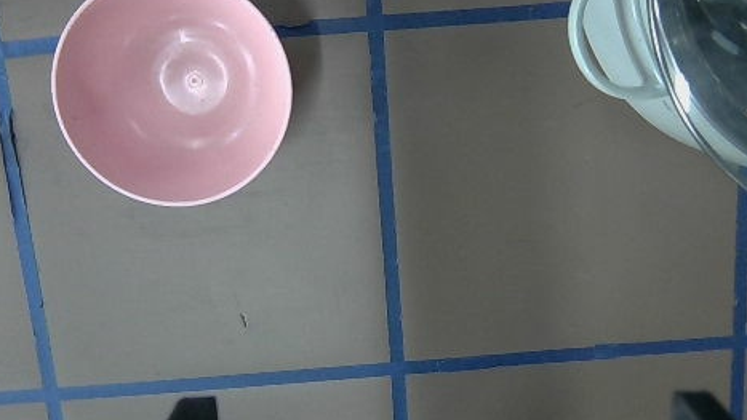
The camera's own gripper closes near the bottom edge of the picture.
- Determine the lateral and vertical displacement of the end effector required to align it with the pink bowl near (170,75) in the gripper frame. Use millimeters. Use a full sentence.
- In the end effector's frame, pointing the fingers straight at the pink bowl near (170,75) calls for a shift of 145 mm to the left and 69 mm up.
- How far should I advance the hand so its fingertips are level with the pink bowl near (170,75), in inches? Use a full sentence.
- The axial distance from the jaws to the pink bowl near (170,75) is 12.2 in.
